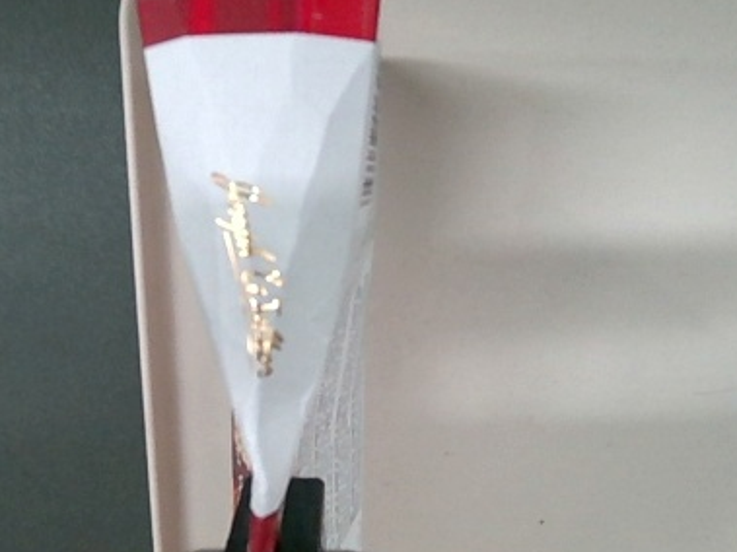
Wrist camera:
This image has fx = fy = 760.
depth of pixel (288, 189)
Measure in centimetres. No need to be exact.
Its depth is about 13 centimetres.
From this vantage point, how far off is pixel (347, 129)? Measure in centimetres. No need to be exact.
Roughly 13 centimetres from the viewpoint.
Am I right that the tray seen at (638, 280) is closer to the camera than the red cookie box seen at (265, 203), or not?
no
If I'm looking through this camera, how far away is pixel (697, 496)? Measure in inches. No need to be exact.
It's about 10 inches away.
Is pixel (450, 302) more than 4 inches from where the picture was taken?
yes
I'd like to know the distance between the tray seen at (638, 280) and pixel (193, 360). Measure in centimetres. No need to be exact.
approx 15 centimetres
